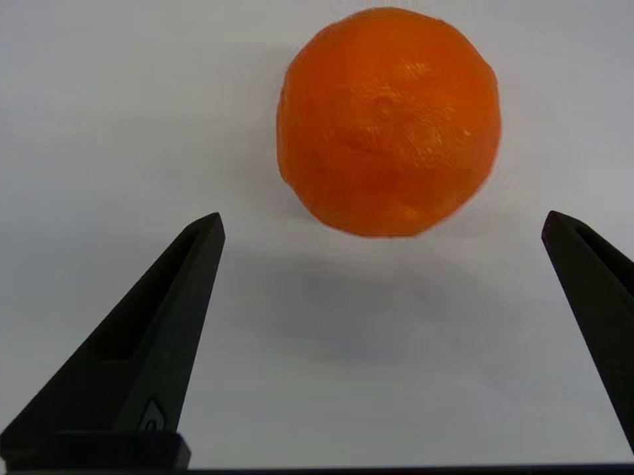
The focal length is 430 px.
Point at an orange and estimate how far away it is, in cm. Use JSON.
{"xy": [390, 109], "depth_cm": 11.4}
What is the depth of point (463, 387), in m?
0.21
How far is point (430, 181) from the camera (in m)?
0.12
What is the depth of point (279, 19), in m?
0.18
